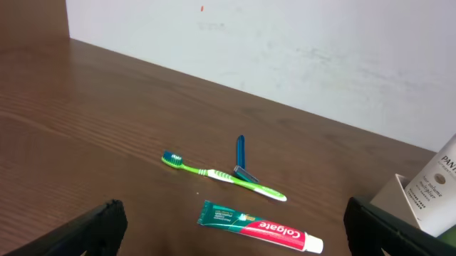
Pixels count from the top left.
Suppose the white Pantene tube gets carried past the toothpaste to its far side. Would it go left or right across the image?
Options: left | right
left
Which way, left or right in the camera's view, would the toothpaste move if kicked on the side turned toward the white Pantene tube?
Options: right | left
left
